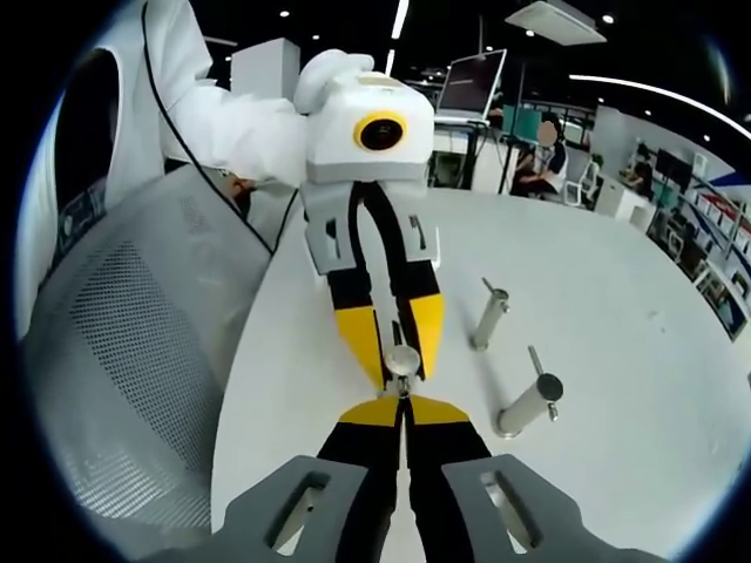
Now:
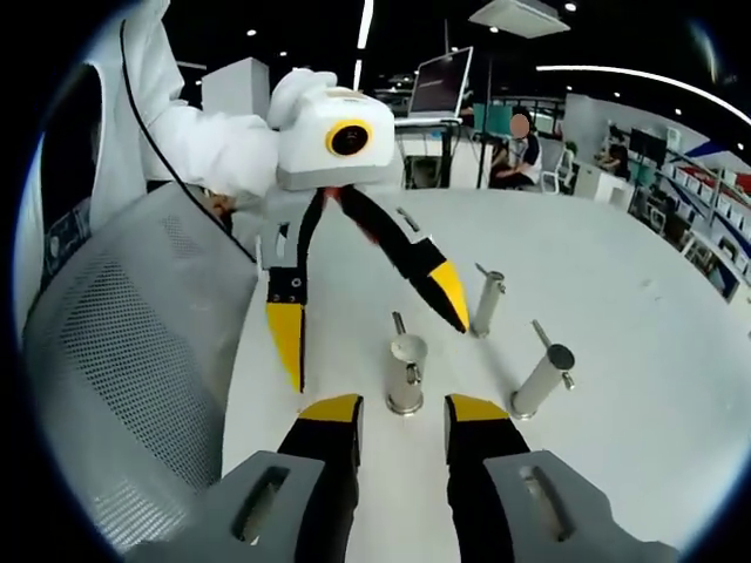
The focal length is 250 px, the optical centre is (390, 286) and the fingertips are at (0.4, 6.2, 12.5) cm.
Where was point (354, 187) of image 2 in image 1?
[379, 183]
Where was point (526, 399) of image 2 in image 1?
[512, 418]
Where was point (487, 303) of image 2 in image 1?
[489, 318]
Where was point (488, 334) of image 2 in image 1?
[486, 349]
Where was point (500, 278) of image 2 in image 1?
[504, 297]
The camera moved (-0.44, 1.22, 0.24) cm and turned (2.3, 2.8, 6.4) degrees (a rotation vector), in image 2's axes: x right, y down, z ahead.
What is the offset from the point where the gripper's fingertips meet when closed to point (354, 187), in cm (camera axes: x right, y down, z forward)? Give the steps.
Match in image 1: (379, 183)
Lens distortion: too large to triangulate
Depth by eye ≈ 17.0 cm
Right of the camera ≈ -2.6 cm
Down from the camera ≈ -7.2 cm
Offset = (right, down, depth) - fingertips = (-2.6, -7.2, 17.0) - (0.4, 6.2, 12.5) = (-3.0, -13.4, 4.5) cm
If I closed now, would that point be between the fingertips? no
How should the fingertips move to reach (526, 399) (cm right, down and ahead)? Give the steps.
Match in image 1: (512, 418)
Lens distortion: too large to triangulate
Depth by eye ≈ 13.5 cm
Right of the camera ≈ 8.9 cm
Down from the camera ≈ 7.4 cm
Offset = (right, down, depth) - fingertips = (8.9, 7.4, 13.5) - (0.4, 6.2, 12.5) = (8.5, 1.2, 1.0) cm
If I closed now, would that point be between the fingertips? no
